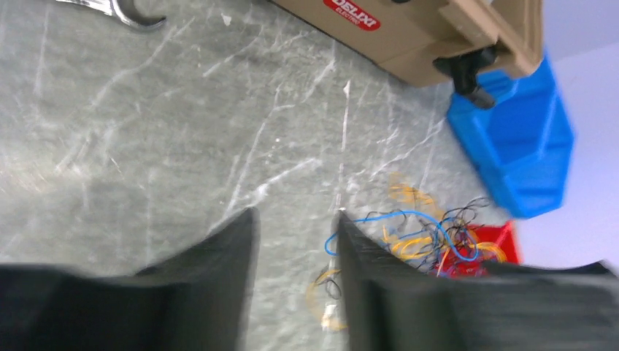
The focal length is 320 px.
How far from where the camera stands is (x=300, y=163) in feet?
1.237

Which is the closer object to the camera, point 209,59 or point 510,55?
point 209,59

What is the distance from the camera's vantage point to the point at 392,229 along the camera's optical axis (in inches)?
18.68

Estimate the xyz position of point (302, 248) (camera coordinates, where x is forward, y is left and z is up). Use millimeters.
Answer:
(374, 7, -84)

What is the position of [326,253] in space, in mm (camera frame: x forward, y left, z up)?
(396, -23, -95)

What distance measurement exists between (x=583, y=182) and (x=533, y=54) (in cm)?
49.9

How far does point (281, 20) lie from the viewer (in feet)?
1.211

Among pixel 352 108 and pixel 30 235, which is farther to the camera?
pixel 352 108

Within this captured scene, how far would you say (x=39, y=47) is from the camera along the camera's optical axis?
235 millimetres

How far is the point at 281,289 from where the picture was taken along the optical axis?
13.93 inches

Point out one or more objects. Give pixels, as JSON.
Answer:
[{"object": "cables", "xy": [431, 238]}]

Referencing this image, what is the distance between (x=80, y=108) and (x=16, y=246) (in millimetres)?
110

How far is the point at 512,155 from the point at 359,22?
1.377ft

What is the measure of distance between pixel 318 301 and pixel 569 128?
69.5 cm

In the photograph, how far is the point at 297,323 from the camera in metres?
0.364

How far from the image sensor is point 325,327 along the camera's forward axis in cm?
39.0

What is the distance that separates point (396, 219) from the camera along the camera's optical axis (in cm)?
48.2

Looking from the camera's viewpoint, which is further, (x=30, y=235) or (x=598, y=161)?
(x=598, y=161)
